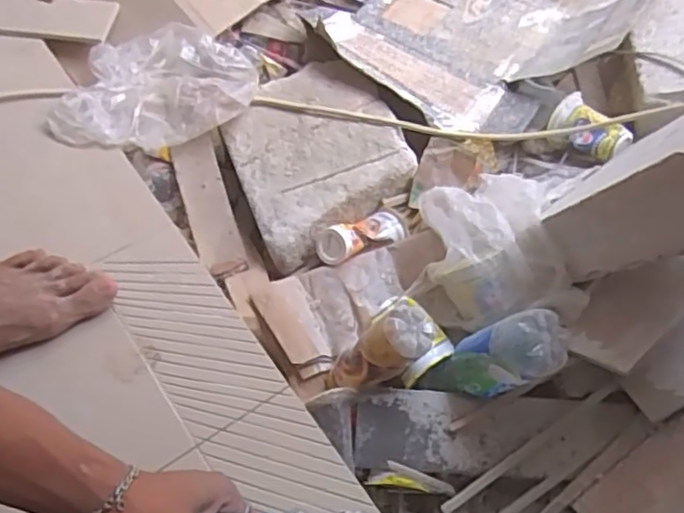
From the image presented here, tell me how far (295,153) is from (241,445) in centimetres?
34.9

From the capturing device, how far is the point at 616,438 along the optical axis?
586mm

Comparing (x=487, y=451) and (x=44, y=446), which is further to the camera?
(x=487, y=451)

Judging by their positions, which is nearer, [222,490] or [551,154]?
[222,490]

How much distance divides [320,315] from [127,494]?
32.5 cm

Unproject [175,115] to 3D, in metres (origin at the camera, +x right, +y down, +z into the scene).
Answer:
(-0.206, -0.174, 0.812)

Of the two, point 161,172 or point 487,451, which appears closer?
point 487,451

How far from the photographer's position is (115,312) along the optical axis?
0.66 m

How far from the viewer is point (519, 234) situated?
63.7cm

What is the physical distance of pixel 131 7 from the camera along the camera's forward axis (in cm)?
90.9

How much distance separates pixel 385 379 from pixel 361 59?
1.433 ft

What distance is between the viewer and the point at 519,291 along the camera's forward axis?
2.076 ft

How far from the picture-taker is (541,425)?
24.00 inches

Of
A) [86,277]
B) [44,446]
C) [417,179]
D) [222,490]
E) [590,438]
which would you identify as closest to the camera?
[44,446]

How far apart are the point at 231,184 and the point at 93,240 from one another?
0.599ft

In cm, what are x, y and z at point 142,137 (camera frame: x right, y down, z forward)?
(-24.4, -14.6, 80.3)

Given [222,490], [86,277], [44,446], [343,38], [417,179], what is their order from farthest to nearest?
[343,38] > [417,179] > [86,277] > [222,490] > [44,446]

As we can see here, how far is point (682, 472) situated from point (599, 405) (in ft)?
0.35

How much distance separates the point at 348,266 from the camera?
2.388ft

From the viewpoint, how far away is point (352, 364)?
0.65m

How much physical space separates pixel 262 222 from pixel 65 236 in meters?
0.21

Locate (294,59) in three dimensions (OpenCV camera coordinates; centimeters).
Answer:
(-6.4, -27.0, 89.3)

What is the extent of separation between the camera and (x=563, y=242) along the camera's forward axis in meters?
0.59
